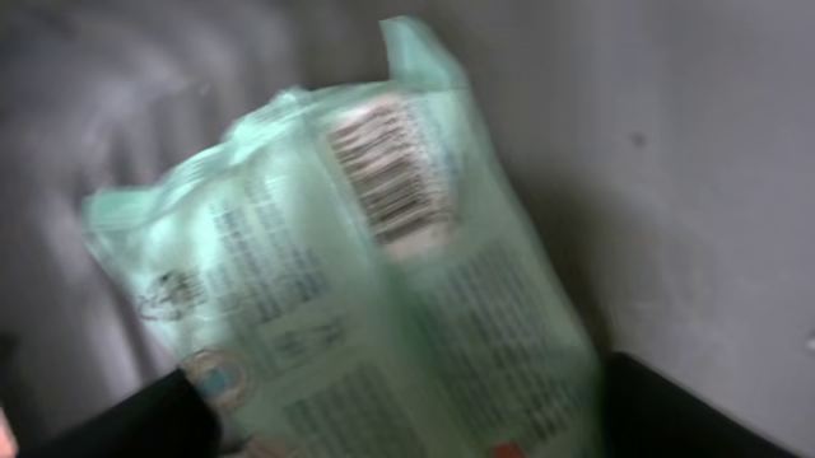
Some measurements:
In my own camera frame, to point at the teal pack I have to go up.
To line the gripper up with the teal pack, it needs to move 13 mm left.
